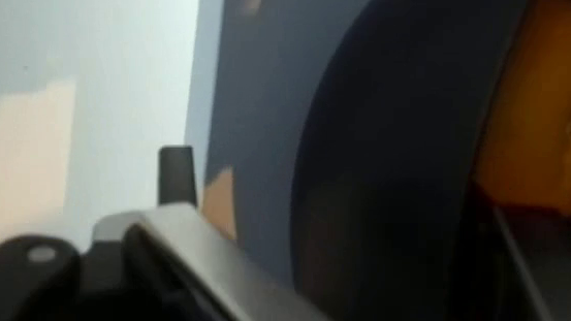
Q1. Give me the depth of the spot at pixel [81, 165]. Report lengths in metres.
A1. It's roughly 0.240 m from the lens.

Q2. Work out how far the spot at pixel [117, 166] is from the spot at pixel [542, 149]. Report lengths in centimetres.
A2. Close to 13.0 cm.

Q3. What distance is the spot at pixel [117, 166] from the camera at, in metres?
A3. The camera is 0.250 m from the spot at pixel [117, 166].

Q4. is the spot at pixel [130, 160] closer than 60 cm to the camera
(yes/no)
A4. yes

